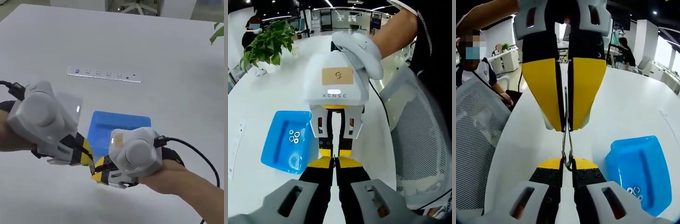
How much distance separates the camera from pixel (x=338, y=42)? 7.5 centimeters.
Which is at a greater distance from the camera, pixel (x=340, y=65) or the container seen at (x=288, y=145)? The container seen at (x=288, y=145).
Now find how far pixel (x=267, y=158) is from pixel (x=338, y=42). 29.2 centimeters.
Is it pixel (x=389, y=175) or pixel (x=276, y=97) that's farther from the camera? Pixel (x=276, y=97).
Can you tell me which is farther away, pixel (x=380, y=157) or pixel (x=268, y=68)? Pixel (x=268, y=68).
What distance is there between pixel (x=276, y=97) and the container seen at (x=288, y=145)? 24.2 centimeters.
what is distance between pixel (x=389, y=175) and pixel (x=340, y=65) 27.9 centimeters.
